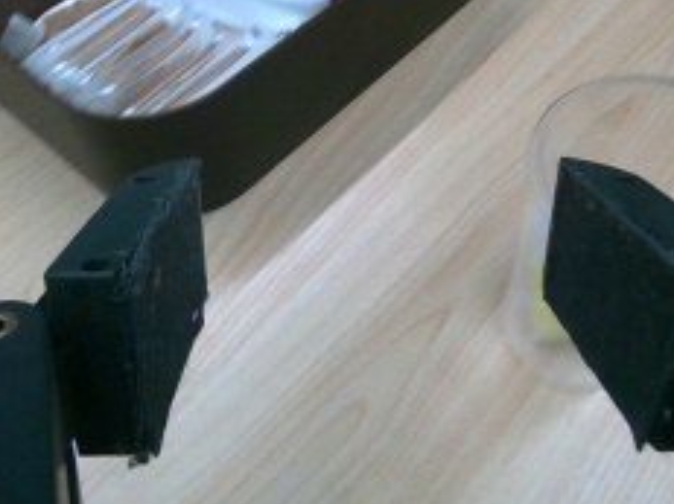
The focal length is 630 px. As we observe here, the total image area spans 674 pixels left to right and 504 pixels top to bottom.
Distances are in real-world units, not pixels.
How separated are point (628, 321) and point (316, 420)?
6.02 inches

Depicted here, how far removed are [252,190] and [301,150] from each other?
0.031 metres

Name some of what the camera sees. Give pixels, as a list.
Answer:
- cup [669,167]

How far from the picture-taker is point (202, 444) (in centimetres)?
21.9

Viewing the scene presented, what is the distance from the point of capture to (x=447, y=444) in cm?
21.9

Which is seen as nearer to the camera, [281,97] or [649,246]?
[649,246]

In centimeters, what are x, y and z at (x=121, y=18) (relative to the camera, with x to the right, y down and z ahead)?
(-9.0, -9.7, 25.6)

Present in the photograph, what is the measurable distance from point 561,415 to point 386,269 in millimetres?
83

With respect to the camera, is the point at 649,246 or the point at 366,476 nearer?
the point at 649,246

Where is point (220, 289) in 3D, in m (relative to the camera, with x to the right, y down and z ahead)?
(-0.046, 0.015, 0.250)

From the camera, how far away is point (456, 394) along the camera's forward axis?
22.7 centimetres

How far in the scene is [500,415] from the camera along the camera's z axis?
22.3cm

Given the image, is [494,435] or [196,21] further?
[196,21]

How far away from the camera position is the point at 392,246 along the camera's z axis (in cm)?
25.9

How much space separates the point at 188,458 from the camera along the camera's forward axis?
21.7cm

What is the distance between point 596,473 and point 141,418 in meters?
0.180

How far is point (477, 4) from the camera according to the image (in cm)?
33.6

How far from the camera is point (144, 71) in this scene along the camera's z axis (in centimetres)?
24.1
